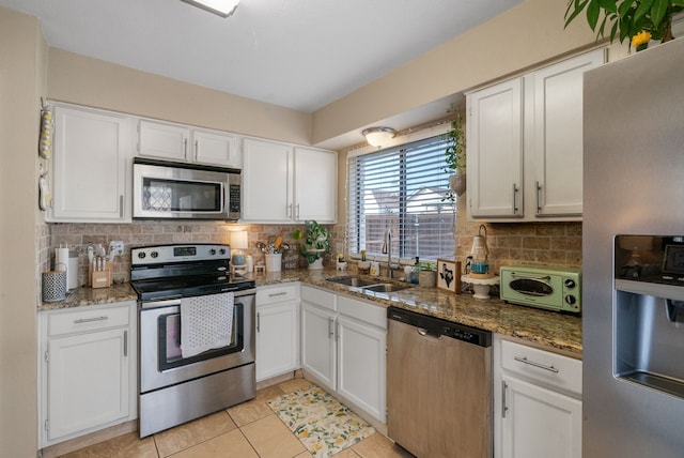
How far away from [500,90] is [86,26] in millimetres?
2433

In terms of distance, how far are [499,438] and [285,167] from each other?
104 inches

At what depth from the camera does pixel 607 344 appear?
3.20 feet

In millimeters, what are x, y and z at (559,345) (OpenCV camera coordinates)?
(845, 451, 1265)

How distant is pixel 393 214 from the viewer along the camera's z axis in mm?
3002

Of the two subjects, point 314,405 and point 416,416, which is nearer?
point 416,416

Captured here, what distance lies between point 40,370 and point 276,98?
8.37ft

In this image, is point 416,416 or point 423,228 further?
point 423,228

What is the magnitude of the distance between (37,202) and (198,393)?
1560 millimetres

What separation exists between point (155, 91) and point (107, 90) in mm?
310

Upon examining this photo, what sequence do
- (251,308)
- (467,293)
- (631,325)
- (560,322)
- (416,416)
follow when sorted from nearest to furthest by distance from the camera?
(631,325) < (560,322) < (416,416) < (467,293) < (251,308)

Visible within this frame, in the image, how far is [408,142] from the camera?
2803 mm

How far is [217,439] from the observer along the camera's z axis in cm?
211

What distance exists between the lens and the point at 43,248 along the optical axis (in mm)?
2029

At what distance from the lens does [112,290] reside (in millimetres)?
2275

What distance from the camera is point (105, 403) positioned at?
80.7 inches

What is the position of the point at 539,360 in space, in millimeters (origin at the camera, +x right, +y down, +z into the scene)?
(817, 542, 1348)

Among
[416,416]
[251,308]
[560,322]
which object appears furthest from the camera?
[251,308]

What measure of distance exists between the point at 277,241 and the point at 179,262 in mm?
929

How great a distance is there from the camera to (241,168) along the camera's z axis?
2914 millimetres

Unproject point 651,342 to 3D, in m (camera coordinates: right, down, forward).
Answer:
(0.91, 0.34, 0.96)

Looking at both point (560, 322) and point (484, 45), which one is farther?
point (484, 45)

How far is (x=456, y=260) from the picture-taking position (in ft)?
7.74
